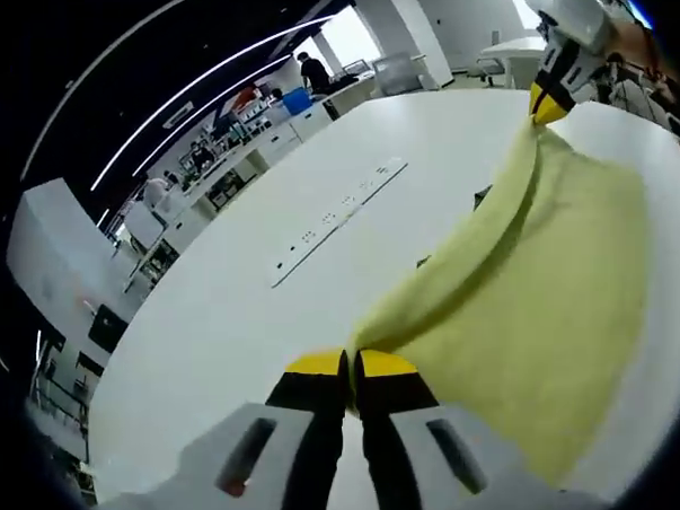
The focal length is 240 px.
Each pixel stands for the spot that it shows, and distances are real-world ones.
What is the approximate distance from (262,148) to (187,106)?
480.5cm

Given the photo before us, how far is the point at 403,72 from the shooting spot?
1.989 m

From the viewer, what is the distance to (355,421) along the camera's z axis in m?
0.155

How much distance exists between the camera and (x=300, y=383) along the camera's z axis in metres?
0.082

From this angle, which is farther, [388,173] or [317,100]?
[317,100]

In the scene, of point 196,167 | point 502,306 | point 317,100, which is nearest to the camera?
point 502,306

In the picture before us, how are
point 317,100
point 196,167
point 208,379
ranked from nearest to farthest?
point 208,379 → point 317,100 → point 196,167

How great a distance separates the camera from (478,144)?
1.015 ft

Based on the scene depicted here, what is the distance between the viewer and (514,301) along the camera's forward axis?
141 millimetres

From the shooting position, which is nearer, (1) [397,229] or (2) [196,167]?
(1) [397,229]

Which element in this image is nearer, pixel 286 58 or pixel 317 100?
pixel 317 100

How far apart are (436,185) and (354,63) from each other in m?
4.766

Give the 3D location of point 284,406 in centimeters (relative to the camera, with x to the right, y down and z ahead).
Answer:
(-1.9, 5.1, 6.7)

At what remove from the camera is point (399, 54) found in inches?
75.06

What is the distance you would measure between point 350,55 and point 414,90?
12.208 feet

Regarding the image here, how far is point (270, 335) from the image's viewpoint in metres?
0.266

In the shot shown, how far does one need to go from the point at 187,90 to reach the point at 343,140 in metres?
5.838

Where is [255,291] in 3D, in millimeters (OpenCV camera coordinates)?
(-128, 56, 342)

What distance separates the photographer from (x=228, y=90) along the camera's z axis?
4719mm

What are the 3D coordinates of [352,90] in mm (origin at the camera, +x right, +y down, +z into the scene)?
(136, -1992, 2399)

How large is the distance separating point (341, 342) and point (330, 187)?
31.4cm

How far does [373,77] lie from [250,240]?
2.812 meters

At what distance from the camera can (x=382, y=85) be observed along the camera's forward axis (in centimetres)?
218.4
